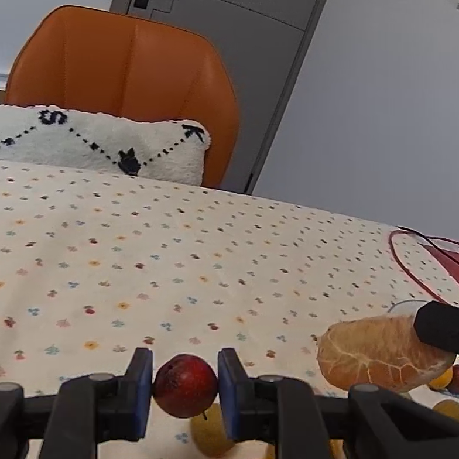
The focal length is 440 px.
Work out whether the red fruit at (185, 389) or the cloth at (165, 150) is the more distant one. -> The cloth
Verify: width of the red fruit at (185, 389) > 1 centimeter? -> Yes
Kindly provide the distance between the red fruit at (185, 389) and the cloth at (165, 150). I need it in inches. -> 28.2 inches
